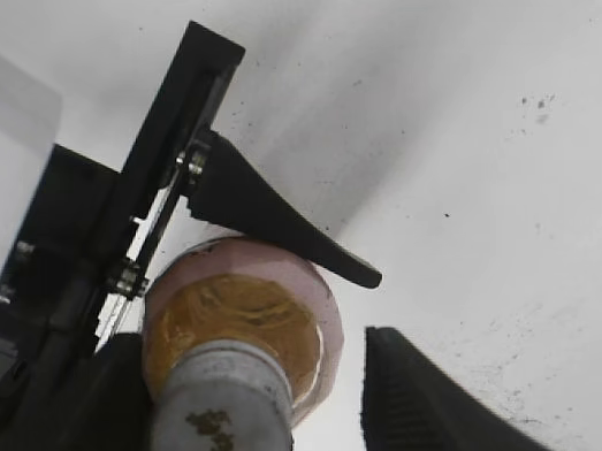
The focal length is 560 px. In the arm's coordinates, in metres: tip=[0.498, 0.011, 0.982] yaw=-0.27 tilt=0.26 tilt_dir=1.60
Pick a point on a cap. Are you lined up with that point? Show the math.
Cap: pixel (220, 432)
Where the gripper would land: (255, 373)
Gap right in the image ≈ -0.007 m
Gap up in the image ≈ -0.008 m
Image right, in the arm's axes = (cos(yaw), sin(yaw)) = (cos(-0.27), sin(-0.27)) = (0.964, -0.267)
Image up, in the arm's axes = (-sin(yaw), cos(yaw)) = (0.267, 0.964)
Move = gap right × image right + gap up × image up = -0.007 × (0.964, -0.267) + (-0.008) × (0.267, 0.964) = (-0.009, -0.006) m
New position = tip + move = (0.498, 0.011) + (-0.009, -0.006) = (0.489, 0.005) m
Distance to move = √((-0.009)² + (-0.006)²) = 0.011 m
Lined up (within 0.02 m)? 0.011 < 0.02, so yes
